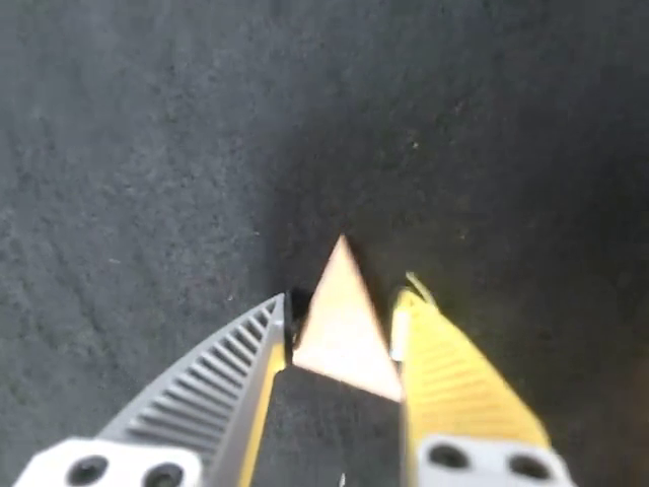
Range to point (207, 311) in millimeters? A rough figure will do. Number only. 107
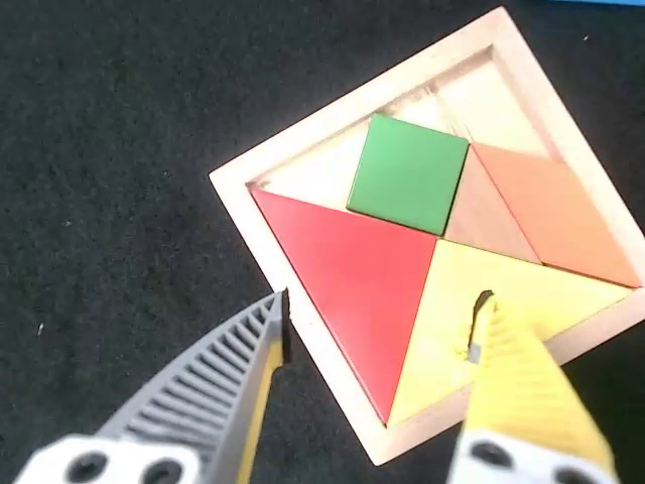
Range to the green square at (407, 171) in millimeters? A rough figure will do. Number only. 161
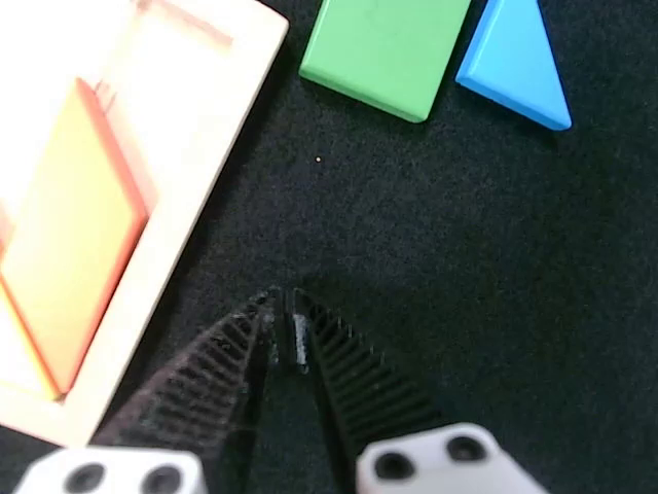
Range to the green parallelogram at (385, 46) in millimeters? A rough figure will do. Number only. 119
